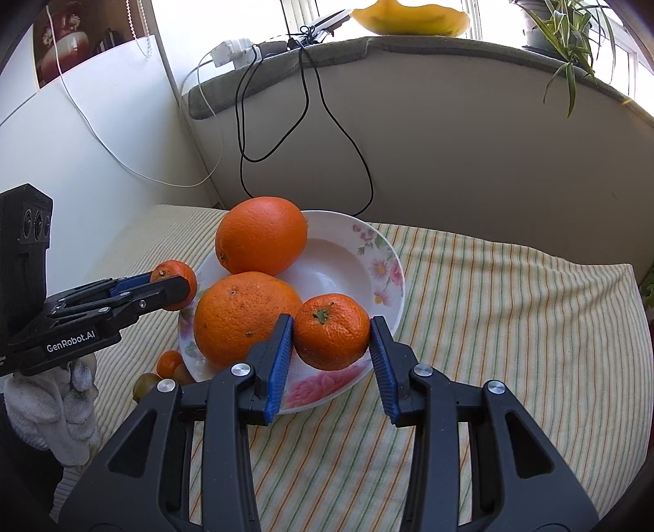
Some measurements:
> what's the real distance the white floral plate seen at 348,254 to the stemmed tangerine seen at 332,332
4.4 inches.
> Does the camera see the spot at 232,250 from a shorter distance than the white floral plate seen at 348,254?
Yes.
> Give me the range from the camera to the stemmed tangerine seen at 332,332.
4.0 inches.
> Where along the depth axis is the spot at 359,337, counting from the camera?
4.1 inches.
